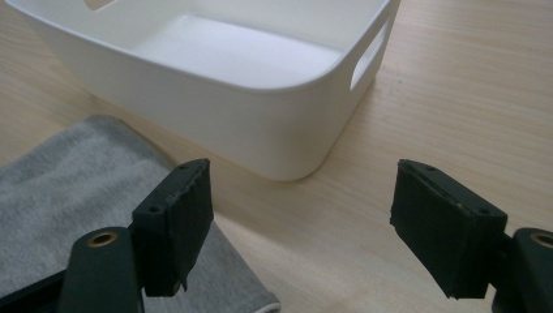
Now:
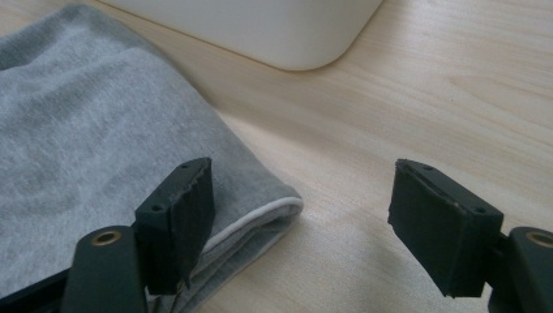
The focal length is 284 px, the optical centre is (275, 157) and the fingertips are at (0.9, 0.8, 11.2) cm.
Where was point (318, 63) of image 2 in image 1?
[299, 174]
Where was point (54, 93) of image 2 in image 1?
[81, 206]
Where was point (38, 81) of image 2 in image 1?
[65, 189]
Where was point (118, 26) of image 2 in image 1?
[132, 137]
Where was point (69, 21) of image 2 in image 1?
[91, 131]
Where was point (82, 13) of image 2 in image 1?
[101, 124]
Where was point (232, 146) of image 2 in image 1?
[226, 254]
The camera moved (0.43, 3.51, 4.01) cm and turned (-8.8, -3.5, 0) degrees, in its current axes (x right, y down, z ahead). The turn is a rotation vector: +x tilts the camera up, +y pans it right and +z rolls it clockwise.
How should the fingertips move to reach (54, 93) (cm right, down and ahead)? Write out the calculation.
Same point in image 1: (81, 206)
Lens distortion: small
Corrected for the turn = (81, 206) rotated by (8.8, 3.5, 0) degrees = (108, 161)
Parallax in y = 161 - 93 = 68 px
Pixels from centre = 161 - 157 = 4 px
Depth = (focal length * move down - pixels from centre * move ahead) / parallax = (284 * 3.51 - 4 * 4.01) / 68 = (996.84 - 16.04) / 68 = 980.8 / 68 = 14.4 cm
Right of the camera: about -11.4 cm
Down from the camera: about -3.3 cm
From the fingertips = (right, down, depth) - fingertips = (-11.4, -3.3, 14.4) - (0.9, 0.8, 11.2) = (-12.3, -4.1, 3.2) cm
Between the fingers? no
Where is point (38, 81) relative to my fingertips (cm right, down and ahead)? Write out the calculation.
Same point in image 1: (65, 189)
Lens distortion: small
Corrected for the turn = (65, 189) rotated by (8.8, 3.5, 0) degrees = (92, 145)
Parallax in y = 145 - 81 = 64 px
Pixels from centre = 145 - 157 = -12 px
Depth = (focal length * move down - pixels from centre * move ahead) / parallax = (284 * 3.51 - (-12) * 4.01) / 64 = (996.84 - (-48.12)) / 64 = 1044.96 / 64 = 16.3 cm
Right of the camera = (x - centre x) * depth / focal length = (38 - 275) * 16.3 / 284 = -13.6 cm
Down from the camera = (y - centre y) * depth / focal length = (81 - 157) * 16.3 / 284 = -4.4 cm
From the fingertips = (right, down, depth) - fingertips = (-13.6, -4.4, 16.3) - (0.9, 0.8, 11.2) = (-14.5, -5.2, 5.1) cm
Between the fingers? no
